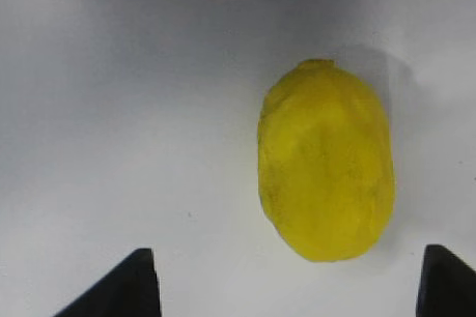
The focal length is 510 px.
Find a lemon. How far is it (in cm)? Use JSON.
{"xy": [327, 178], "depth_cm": 16.1}
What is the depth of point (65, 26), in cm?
20.1
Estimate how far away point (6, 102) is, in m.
0.199
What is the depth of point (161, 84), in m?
0.202
